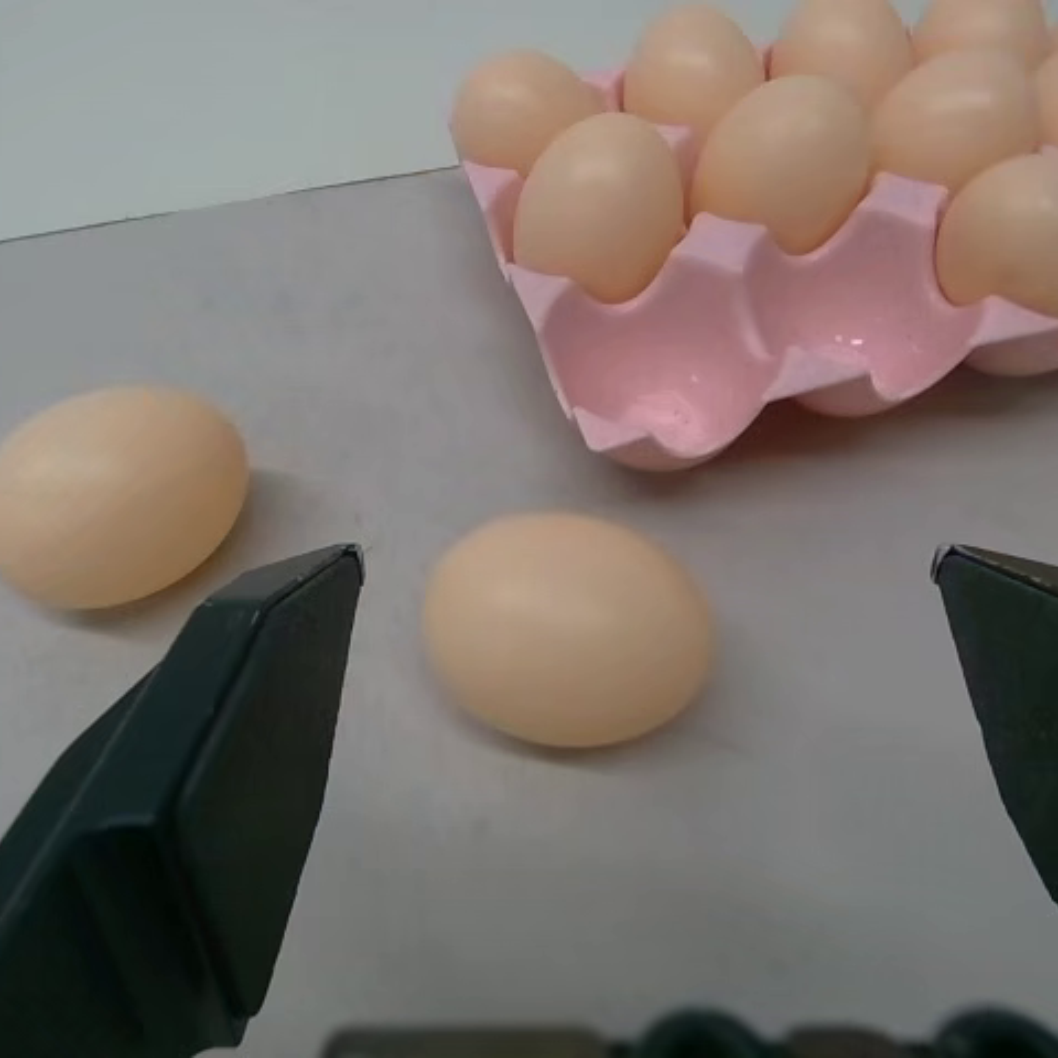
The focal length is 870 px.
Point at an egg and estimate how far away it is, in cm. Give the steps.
Position in the image: (117, 486)
Edge pixels: (63, 401), (157, 589)
Span in pixels = √((157 - 63)² + (589 - 401)²) = 210 px
Real span ≈ 3.7 cm
Depth = focal length × real span / span in pixels = 870 × 3.7 / 210 = 15.3 cm
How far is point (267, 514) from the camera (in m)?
0.182
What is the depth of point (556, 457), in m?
0.192
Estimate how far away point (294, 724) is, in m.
0.080
